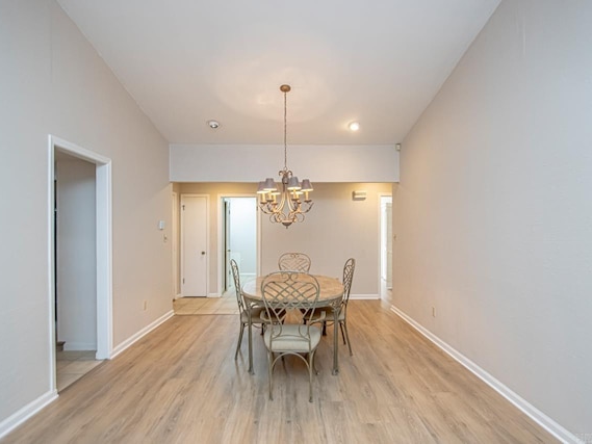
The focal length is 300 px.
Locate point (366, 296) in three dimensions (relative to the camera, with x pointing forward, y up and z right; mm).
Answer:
(5843, -1460, 1374)

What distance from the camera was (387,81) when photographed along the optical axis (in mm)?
3438

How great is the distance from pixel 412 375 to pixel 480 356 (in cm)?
65

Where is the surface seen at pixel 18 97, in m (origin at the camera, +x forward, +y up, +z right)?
(2.12, 0.90, -1.99)

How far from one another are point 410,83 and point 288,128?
1.68m

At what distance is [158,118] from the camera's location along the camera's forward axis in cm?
404

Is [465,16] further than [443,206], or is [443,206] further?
[443,206]

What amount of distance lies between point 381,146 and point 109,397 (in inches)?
181

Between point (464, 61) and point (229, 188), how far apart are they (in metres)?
4.35

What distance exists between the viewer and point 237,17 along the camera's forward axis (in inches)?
104

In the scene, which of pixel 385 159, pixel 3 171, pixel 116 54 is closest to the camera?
pixel 3 171

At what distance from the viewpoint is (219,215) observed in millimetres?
5969

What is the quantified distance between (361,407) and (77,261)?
11.0 ft

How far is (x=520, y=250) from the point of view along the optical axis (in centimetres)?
234

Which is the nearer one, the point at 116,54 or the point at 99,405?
the point at 99,405

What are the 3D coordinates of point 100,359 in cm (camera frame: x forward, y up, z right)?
(312, -144, -206)

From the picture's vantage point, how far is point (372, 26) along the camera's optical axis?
2.76 m

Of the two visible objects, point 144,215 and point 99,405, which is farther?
point 144,215

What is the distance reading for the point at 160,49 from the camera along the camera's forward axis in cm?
296

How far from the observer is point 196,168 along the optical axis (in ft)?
15.5

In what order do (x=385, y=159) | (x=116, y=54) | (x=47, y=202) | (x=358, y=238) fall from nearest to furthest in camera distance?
(x=47, y=202)
(x=116, y=54)
(x=385, y=159)
(x=358, y=238)

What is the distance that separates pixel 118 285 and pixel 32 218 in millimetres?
1326

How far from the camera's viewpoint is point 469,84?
2999 mm
